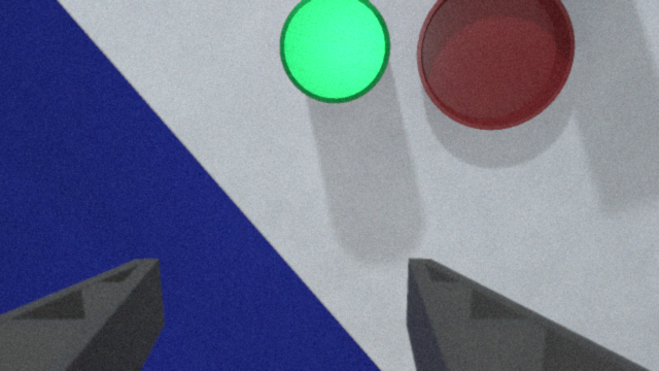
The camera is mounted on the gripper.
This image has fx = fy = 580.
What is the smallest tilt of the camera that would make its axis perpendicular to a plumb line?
76°.

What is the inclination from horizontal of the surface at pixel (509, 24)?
0°.

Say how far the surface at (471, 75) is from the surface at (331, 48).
15.6 cm.

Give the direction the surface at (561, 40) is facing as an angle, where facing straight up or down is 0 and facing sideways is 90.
80°.

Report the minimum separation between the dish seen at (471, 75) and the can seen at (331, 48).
2.4 cm.

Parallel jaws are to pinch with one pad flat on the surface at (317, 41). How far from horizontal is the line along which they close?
90°.

